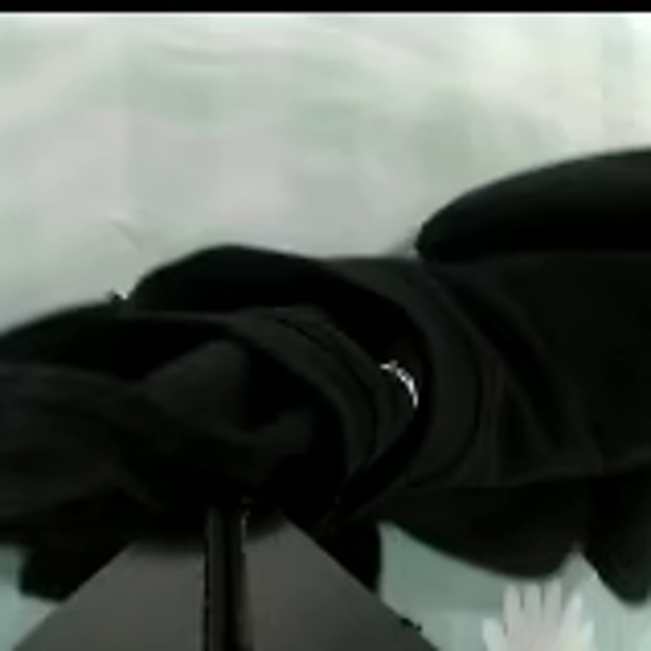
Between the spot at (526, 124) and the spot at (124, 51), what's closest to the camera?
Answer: It looks like the spot at (124, 51) is nearer.
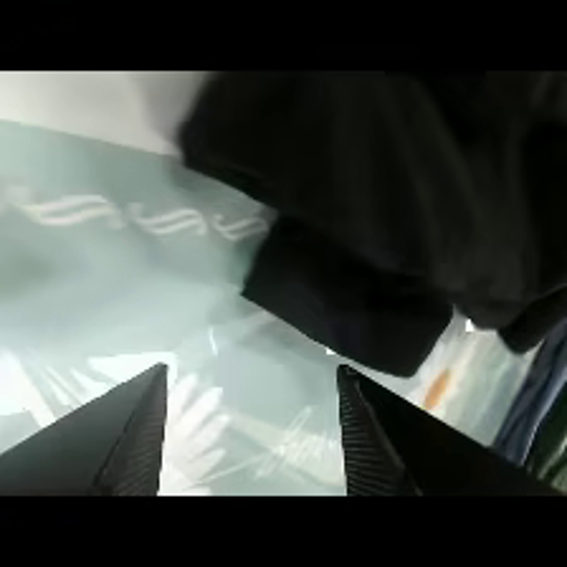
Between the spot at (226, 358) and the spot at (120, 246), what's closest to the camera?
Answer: It looks like the spot at (120, 246) is nearer.
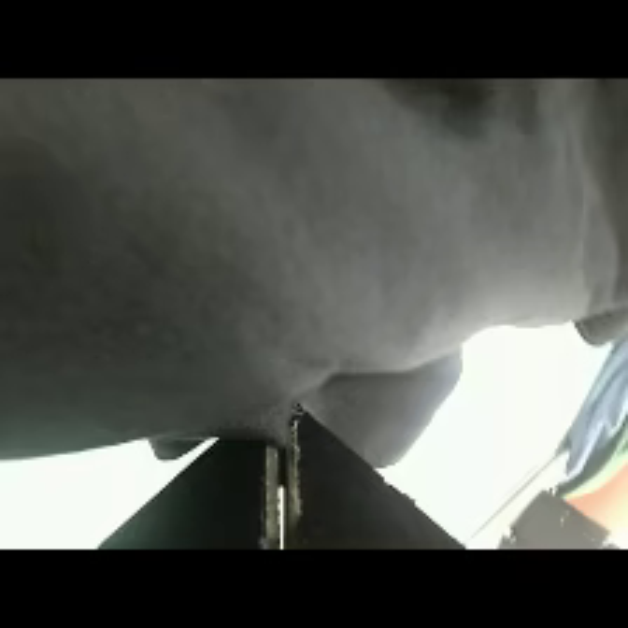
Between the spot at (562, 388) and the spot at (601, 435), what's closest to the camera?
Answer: It looks like the spot at (562, 388) is nearer.
